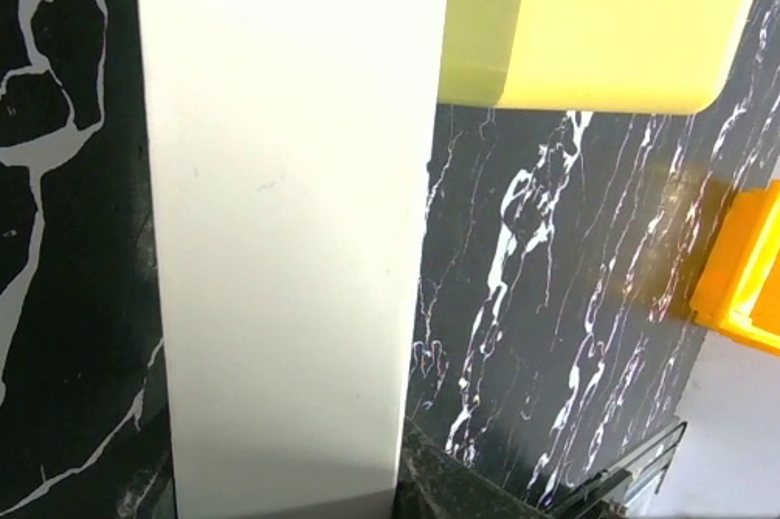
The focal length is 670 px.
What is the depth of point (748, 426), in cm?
70.3
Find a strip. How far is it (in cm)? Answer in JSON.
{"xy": [289, 213], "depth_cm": 7.7}
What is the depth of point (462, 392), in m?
0.28
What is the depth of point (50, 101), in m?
0.11
